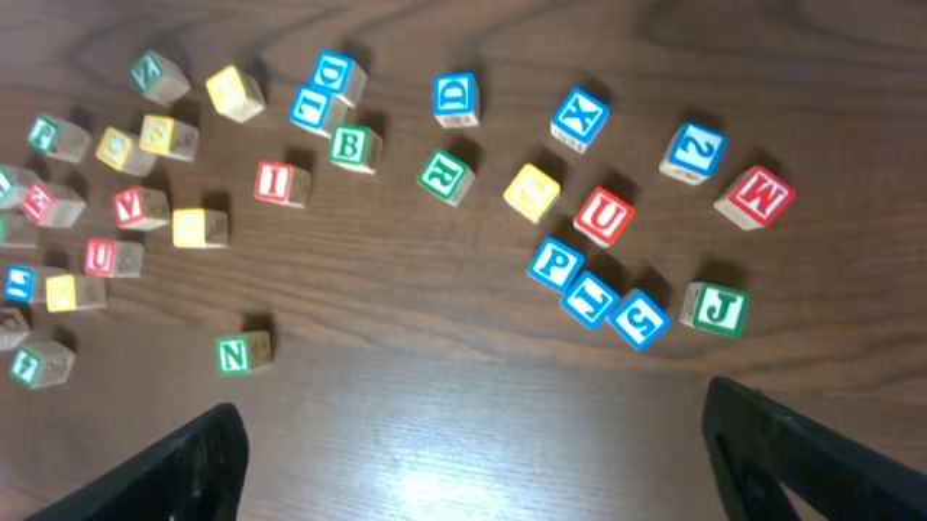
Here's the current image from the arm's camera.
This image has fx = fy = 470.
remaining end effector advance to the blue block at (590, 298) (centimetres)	21.0
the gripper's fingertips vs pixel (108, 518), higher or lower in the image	higher
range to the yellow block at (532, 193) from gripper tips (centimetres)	25.6
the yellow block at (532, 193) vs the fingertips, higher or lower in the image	higher
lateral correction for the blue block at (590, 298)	right
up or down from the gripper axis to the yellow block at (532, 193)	down
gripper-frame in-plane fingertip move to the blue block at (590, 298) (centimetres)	right 8.8; down 8.8
